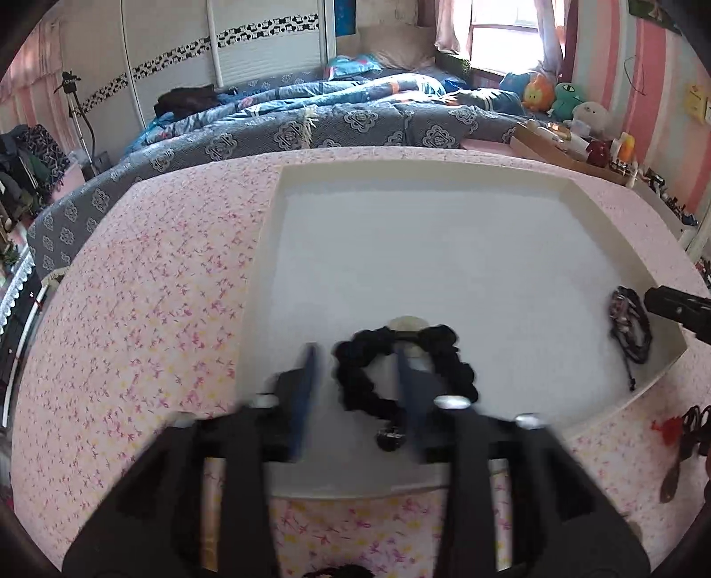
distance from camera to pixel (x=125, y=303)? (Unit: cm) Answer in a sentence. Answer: Looking through the camera, pixel (x=125, y=303) is about 16.9 centimeters away.
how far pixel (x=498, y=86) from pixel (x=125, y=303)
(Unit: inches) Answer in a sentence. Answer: Pixel (x=498, y=86) and pixel (x=125, y=303) sit about 75.6 inches from each other.
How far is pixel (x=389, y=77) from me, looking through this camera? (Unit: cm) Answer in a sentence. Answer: Pixel (x=389, y=77) sits 108.5 centimeters from the camera.
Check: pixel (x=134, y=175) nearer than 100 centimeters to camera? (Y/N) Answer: Y
